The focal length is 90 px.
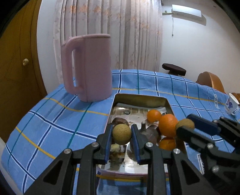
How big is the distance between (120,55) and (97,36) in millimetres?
1095

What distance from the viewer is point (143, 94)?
0.34 meters

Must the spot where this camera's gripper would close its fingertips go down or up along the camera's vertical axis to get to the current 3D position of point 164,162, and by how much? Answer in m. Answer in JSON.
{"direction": "down", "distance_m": 0.018}

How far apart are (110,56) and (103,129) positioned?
21.6cm

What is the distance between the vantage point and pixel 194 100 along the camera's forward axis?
31.9cm

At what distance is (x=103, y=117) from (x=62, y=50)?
19.9 centimetres

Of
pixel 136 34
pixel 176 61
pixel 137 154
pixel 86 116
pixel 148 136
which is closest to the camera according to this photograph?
pixel 137 154

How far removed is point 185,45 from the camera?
1.60 m

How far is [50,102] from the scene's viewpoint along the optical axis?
9.38 inches

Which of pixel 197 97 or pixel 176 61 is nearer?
pixel 197 97

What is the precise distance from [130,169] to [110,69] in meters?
0.28

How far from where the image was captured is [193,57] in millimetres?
1648

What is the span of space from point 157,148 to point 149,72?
0.38m

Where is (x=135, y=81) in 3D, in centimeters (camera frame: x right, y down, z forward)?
(5.9, -9.1, 37.5)

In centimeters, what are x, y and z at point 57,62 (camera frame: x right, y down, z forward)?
(-52.7, -34.4, 58.1)

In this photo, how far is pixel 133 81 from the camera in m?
0.38

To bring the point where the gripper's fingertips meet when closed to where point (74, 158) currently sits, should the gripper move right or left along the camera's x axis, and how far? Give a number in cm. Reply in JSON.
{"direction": "left", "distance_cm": 4.1}

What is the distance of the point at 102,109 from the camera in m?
0.27

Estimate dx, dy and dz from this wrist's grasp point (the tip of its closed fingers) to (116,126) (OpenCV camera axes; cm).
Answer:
(-0.5, -0.6, -1.8)

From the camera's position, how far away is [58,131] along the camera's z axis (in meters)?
0.18

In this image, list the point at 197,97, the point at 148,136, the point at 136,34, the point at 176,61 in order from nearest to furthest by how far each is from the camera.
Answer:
1. the point at 148,136
2. the point at 197,97
3. the point at 136,34
4. the point at 176,61

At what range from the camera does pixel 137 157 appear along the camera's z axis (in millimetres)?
69

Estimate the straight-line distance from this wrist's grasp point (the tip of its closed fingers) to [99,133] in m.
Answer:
0.09

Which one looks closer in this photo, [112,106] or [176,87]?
[112,106]

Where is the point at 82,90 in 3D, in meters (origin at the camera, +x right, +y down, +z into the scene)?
(-0.118, -0.040, 0.264)

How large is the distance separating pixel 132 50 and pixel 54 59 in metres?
1.05

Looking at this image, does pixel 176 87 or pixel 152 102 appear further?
pixel 176 87
